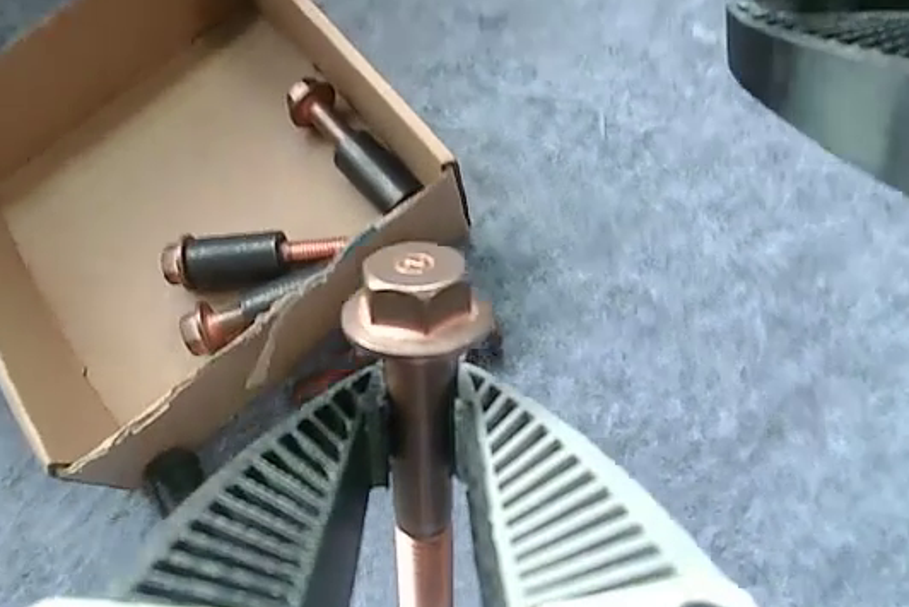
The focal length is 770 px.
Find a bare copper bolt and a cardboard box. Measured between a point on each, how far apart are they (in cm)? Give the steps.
Bare copper bolt: pixel (416, 315), depth ≈ 9.9 cm
Cardboard box: pixel (127, 129), depth ≈ 32.5 cm
Gap in the image plane ≈ 14.4 cm
Depth gap = 32.5 − 9.9 = 22.6 cm
Distance = √(gap in the image plane² + depth gap²) = √(14.4² + 22.6²) = 26.8 cm
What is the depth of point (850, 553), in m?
0.23
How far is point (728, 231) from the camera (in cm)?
26.9
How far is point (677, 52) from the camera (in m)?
0.30
